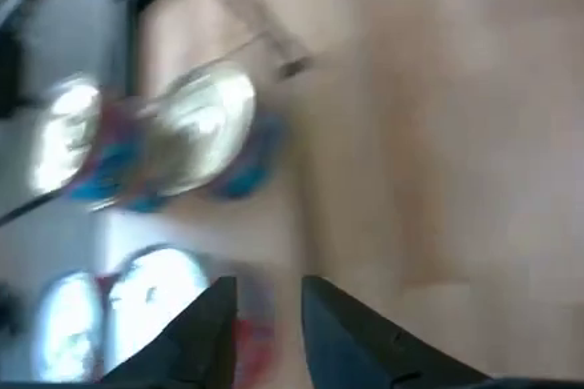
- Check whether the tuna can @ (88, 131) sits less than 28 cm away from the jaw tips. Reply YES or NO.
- YES
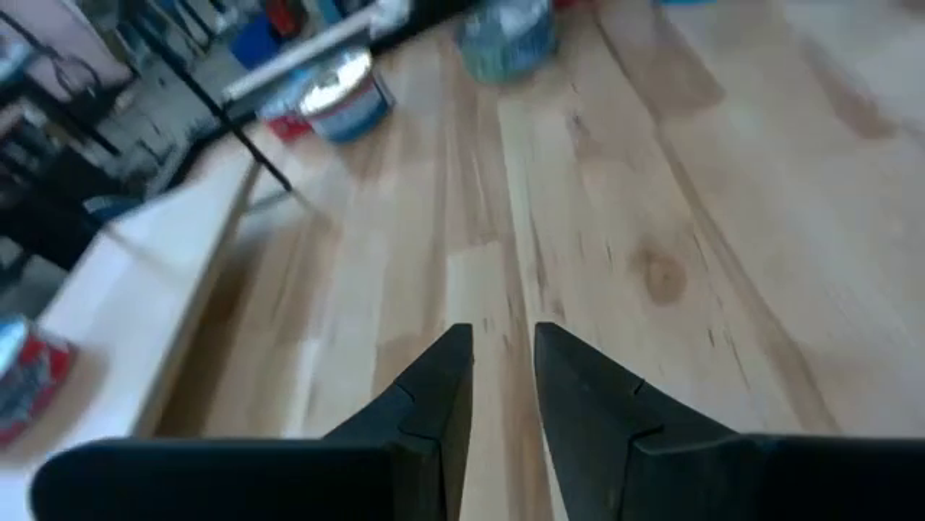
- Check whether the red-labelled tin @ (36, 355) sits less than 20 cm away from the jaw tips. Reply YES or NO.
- NO
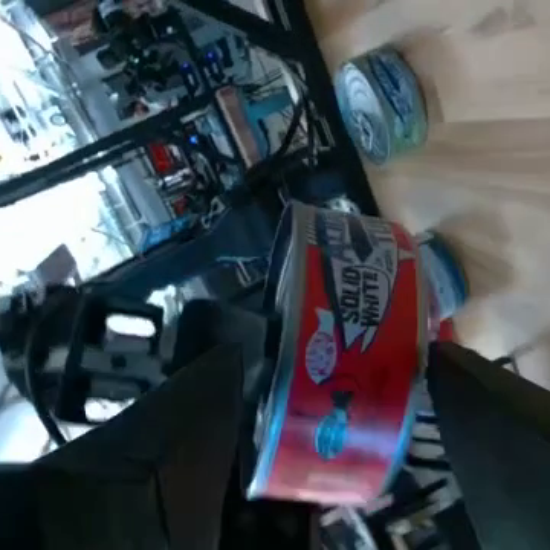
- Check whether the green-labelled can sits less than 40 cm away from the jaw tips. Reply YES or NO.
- YES
